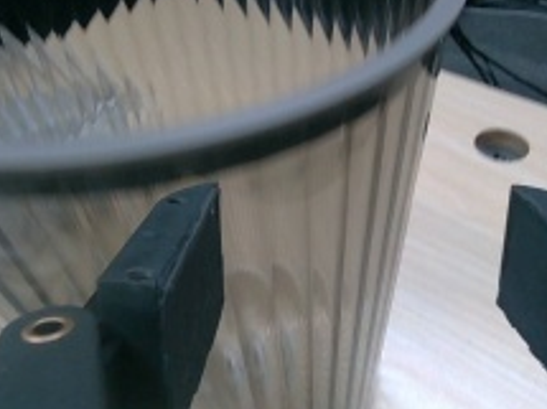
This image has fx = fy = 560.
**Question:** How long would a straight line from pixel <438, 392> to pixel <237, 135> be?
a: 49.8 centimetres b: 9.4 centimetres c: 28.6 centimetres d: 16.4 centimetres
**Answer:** c

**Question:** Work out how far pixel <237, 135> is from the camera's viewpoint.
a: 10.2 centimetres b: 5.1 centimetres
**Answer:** a

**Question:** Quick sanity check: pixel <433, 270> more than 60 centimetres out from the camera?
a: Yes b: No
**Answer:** b

